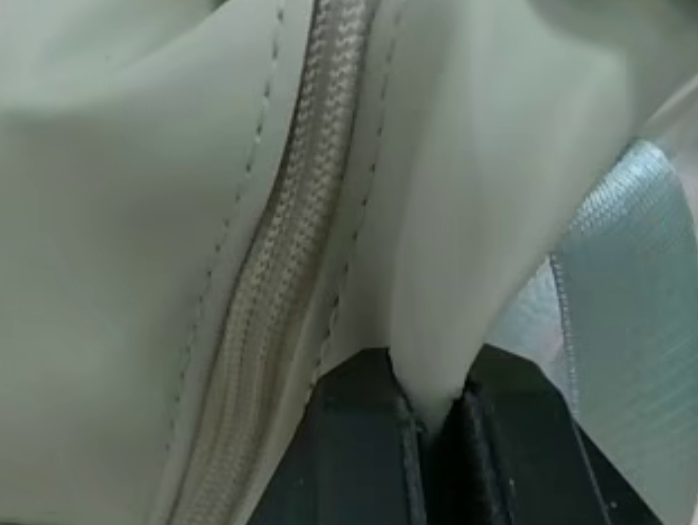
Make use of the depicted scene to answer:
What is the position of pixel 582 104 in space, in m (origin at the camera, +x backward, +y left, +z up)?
(-0.084, -0.022, 0.015)

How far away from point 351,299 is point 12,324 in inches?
1.72

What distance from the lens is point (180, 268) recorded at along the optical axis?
0.337 feet

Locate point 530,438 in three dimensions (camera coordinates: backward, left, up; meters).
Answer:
(-0.071, -0.015, -0.014)

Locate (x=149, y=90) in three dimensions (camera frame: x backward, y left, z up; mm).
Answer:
(-98, 22, 19)

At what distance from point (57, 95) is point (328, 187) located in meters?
0.034

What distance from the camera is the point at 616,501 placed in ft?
0.220

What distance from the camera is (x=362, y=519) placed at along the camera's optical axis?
64 mm

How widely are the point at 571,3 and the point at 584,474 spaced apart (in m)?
0.046

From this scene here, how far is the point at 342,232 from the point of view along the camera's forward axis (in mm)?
96

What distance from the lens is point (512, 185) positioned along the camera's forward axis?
82 millimetres

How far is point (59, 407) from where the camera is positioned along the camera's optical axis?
109 millimetres

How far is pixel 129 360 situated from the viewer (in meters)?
0.107

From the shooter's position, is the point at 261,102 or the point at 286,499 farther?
the point at 261,102

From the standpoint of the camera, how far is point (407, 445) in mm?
71

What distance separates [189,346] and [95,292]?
13 mm

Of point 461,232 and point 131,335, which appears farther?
point 131,335

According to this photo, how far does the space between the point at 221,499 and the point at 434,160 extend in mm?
51

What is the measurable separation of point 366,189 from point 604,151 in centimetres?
2.4

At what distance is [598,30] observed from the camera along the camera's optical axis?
0.286 ft
